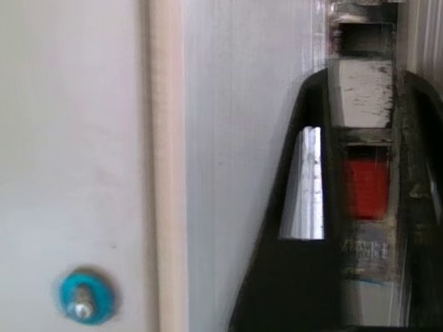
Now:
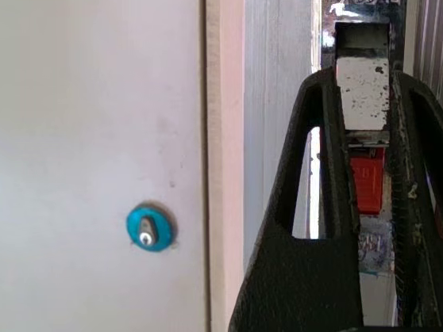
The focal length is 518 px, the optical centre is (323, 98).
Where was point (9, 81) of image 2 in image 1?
out of view
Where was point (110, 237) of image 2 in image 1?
[40, 309]
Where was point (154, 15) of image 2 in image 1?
[88, 47]
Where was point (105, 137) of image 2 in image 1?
[32, 191]
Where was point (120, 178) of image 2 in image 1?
[50, 239]
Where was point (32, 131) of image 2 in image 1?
out of view
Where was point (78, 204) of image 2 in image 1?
out of view
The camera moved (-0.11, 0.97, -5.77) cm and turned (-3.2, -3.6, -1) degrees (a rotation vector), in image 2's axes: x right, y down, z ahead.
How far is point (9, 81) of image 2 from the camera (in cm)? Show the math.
Same point in image 1: out of view, so can't triangulate
Depth by eye ~ 46.5 cm
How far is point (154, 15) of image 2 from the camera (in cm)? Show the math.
Same point in image 1: (88, 47)
Lens distortion: small
Without the rotation = (88, 47) rotated by (3.2, 3.6, 1) degrees = (126, 16)
Shift in x = 126 - 154 = -28 px
Pixels from centre = 126 - 323 = -197 px
Depth = (focal length * move right - pixels from centre * move ahead) / shift = (518 * (-0.11) - (-197) * (-5.77)) / (-28) = (-56.98 - 1136.69) / (-28) = -1193.67 / (-28) = 42.6 cm
